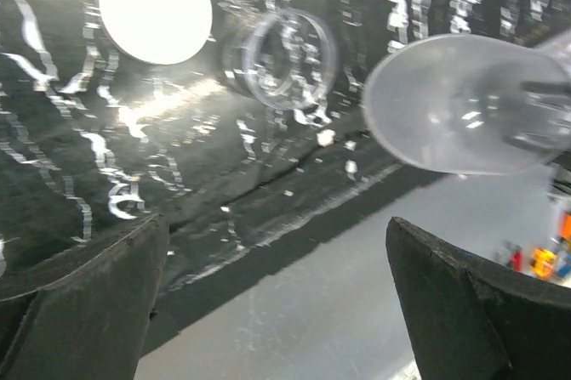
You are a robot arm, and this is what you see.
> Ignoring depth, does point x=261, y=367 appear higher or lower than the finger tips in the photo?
lower
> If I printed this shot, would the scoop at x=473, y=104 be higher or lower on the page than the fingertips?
higher
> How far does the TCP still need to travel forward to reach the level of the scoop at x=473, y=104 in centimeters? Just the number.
3.7
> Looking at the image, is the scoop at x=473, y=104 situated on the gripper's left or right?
right
